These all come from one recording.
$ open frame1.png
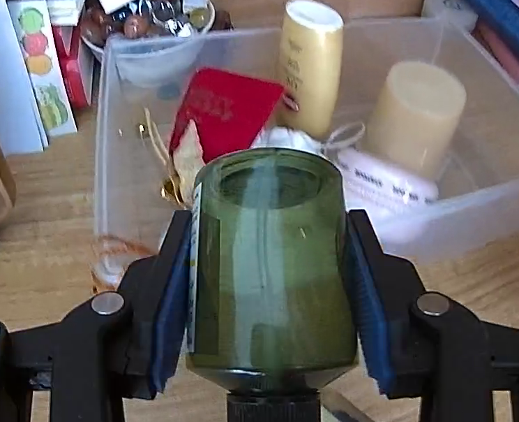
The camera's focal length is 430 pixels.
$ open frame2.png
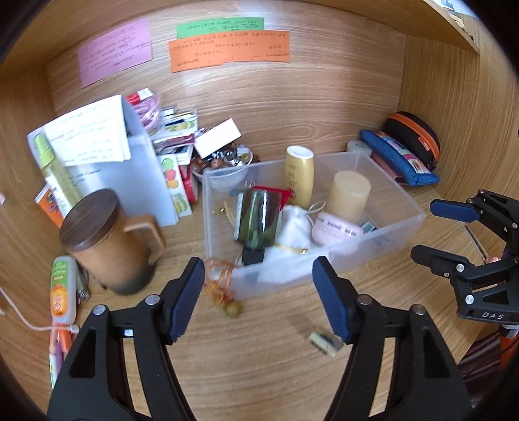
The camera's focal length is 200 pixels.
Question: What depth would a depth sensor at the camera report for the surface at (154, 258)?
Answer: Looking through the camera, the surface at (154, 258) is about 21.9 centimetres away.

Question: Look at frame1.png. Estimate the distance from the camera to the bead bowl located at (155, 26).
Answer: The bead bowl located at (155, 26) appears at a camera distance of 28.4 centimetres.

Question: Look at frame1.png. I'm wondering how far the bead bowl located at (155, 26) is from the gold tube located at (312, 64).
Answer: The real-world distance between the gold tube located at (312, 64) and the bead bowl located at (155, 26) is approximately 13.0 centimetres.

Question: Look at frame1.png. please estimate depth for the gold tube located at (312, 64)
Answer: Judging by eye, the gold tube located at (312, 64) is 23.0 centimetres from the camera.

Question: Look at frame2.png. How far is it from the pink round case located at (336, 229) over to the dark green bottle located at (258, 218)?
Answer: The segment joining the pink round case located at (336, 229) and the dark green bottle located at (258, 218) has a length of 8.8 centimetres.

